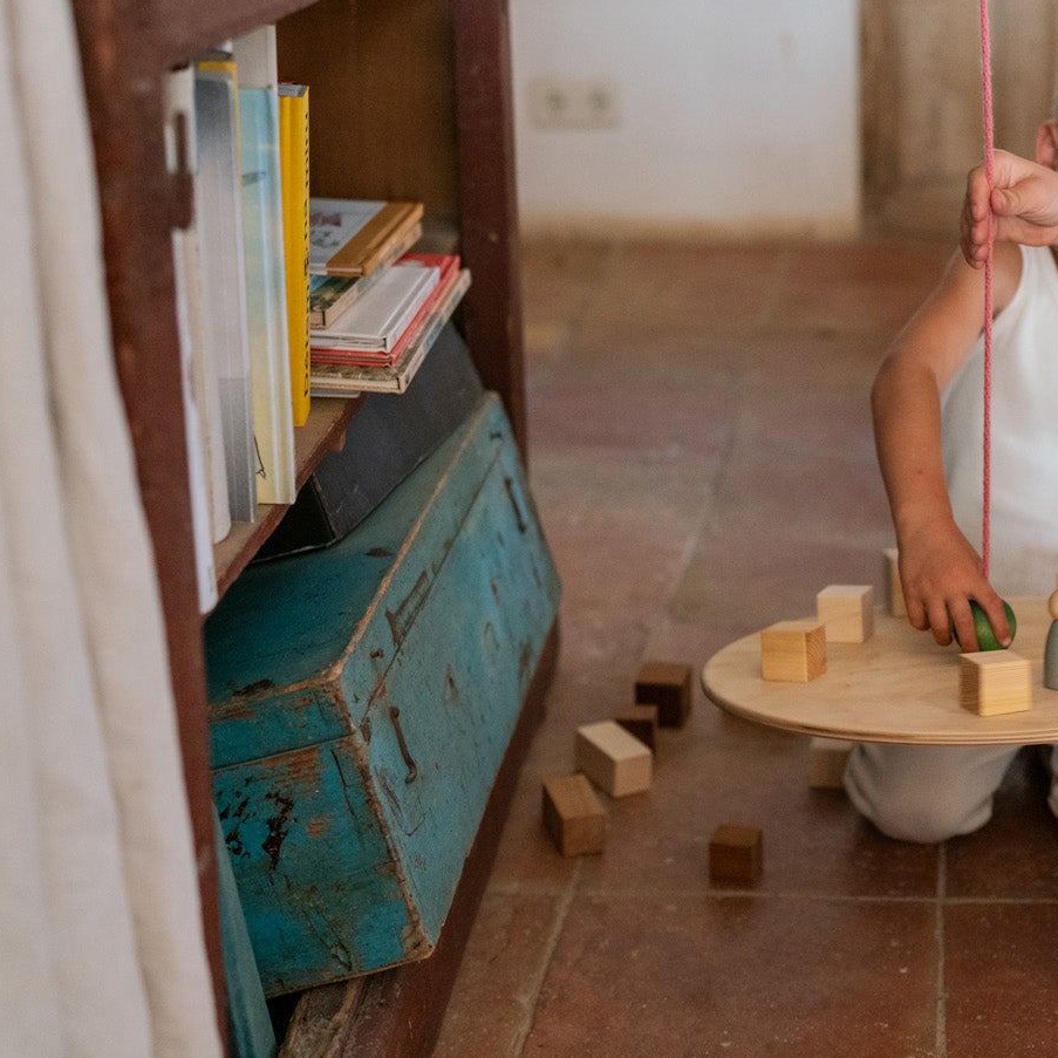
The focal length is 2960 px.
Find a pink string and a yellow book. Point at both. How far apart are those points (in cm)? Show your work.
Pink string: at (987, 111), depth ≈ 224.1 cm
Yellow book: at (295, 236), depth ≈ 226.5 cm
Offset across the image ≈ 53.7 cm
Depth offset = 226.5 − 224.1 = 2.4 cm
Straight-line distance = √(offset across the image² + depth offset²) = √(53.7² + 2.4²) = 53.8 cm
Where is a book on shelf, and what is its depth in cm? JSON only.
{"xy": [195, 355], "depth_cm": 198.1}
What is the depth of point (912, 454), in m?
2.519
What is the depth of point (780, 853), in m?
2.687
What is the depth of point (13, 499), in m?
1.693
